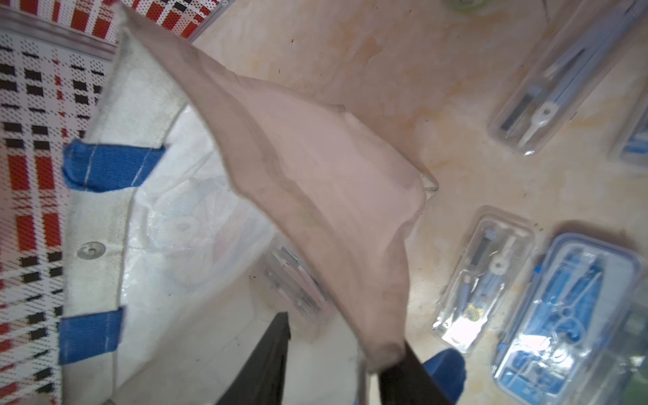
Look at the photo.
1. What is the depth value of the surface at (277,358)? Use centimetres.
Depth: 7.8 centimetres.
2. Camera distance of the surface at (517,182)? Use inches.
Maybe 8.5 inches.
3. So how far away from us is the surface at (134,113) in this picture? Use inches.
About 4.0 inches.
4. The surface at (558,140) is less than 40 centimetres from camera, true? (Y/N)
Y
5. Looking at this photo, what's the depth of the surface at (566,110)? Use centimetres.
19.4 centimetres from the camera.
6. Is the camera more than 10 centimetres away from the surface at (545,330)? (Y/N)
Y
